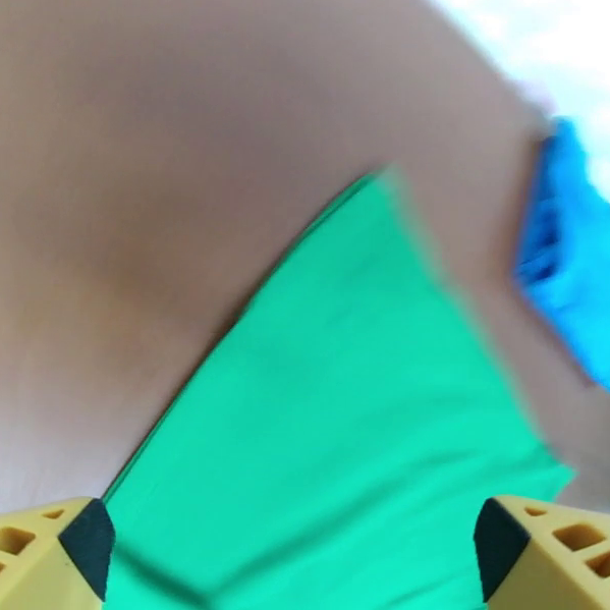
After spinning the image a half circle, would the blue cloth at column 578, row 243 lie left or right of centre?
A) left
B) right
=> A
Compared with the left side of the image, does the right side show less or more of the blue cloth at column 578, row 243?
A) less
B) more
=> B
